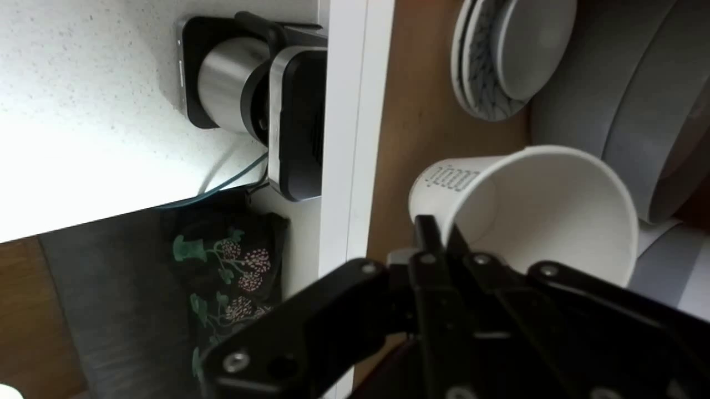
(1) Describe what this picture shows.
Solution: In a sideways view of a kitchen, a black gripper is at a white cup by a brown shelf holding stacked dishes, with a coffee maker on a speckled white counter nearby.
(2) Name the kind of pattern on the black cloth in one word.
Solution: Floral
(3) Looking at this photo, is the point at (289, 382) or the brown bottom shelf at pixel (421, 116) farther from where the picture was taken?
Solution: brown bottom shelf at pixel (421, 116)
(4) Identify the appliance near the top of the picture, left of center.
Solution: It is a coffee maker with a metal carafe.
